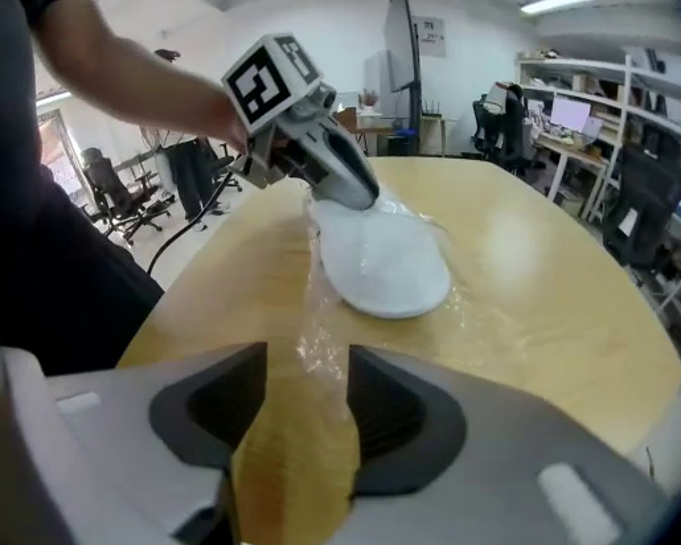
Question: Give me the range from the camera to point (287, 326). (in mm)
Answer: 146 mm from the camera.

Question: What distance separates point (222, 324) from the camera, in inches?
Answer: Maybe 5.7 in.

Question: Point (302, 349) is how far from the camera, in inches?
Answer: About 5.2 in from the camera.

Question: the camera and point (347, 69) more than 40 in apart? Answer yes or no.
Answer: yes

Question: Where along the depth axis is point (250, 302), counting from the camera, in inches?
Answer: Looks like 6.4 in.

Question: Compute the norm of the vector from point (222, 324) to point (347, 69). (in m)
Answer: They're about 3.241 m apart.

